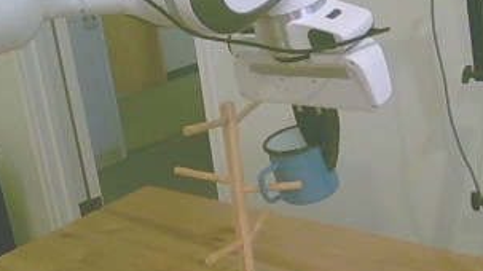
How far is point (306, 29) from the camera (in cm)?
65.8
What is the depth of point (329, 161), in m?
0.78
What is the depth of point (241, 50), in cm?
75.9
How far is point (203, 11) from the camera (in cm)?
59.0
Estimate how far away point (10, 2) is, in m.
0.46
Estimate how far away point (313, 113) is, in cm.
75.1
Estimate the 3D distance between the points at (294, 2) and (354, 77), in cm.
10.3
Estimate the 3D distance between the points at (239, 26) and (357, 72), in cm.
14.1
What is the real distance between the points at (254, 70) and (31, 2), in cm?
33.6
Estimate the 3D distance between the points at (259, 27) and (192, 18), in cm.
10.7
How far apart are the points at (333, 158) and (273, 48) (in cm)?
17.4
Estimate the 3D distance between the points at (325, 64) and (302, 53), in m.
0.03
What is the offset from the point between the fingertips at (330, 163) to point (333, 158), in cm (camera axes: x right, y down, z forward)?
0.2, -0.7, -1.4
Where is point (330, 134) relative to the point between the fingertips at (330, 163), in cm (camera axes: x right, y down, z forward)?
-0.5, -3.7, -3.6
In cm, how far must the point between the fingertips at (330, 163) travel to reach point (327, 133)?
5.7
